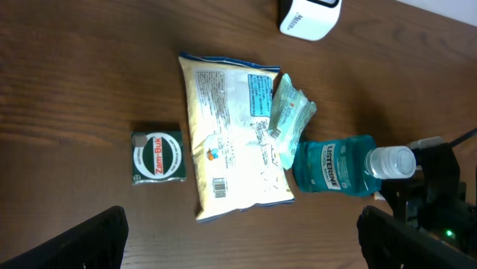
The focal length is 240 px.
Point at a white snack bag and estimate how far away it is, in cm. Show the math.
Position in the image: (229, 83)
Edges: (228, 58), (245, 207)
Size in the image = √((245 - 228)² + (207 - 58)²) = 150 px
Real size ≈ 19.4 cm
Distance = focal length × real size / size in the image = 240 × 19.4 / 150 = 31.0 cm
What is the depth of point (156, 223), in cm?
30.2
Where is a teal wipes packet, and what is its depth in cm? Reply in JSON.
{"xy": [294, 109], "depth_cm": 36.1}
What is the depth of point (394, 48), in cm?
51.7
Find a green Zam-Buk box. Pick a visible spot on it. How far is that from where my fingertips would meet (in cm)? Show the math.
Where the fingertips would meet: at (238, 220), depth ≈ 9.5 cm
Green Zam-Buk box: at (158, 146), depth ≈ 29.3 cm
Ahead = object depth - fingertip depth = 29.3 - 9.5 = 19.8 cm
Right of the fingertips ≈ -9.9 cm
Down from the fingertips ≈ -2.0 cm
Distance = √(ahead² + right² + down²) = √(19.8² + (-9.9)² + (-2.0)²) = 22.2 cm
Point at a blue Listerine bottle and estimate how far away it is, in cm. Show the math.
Position in the image: (343, 165)
Edges: (351, 137), (357, 196)
Size in the image = √((357 - 351)² + (196 - 137)²) = 59 px
Real size ≈ 6.9 cm
Distance = focal length × real size / size in the image = 240 × 6.9 / 59 = 28.1 cm
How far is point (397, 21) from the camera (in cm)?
53.6
